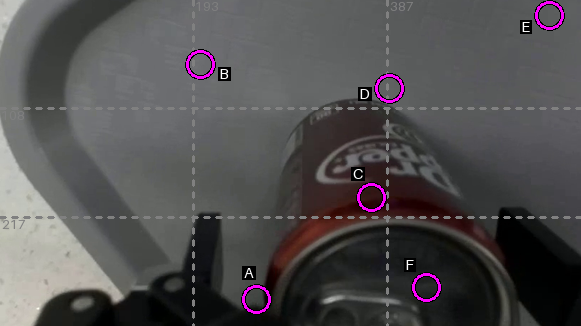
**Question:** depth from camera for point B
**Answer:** 20.3 centimeters

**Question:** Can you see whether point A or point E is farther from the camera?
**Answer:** Point A

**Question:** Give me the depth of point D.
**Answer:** 20.5 centimeters

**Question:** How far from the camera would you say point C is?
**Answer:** 12.3 centimeters

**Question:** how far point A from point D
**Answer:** 11.1 centimeters

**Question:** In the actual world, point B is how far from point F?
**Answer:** 12.4 centimeters

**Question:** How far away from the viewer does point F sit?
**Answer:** 12.4 centimeters

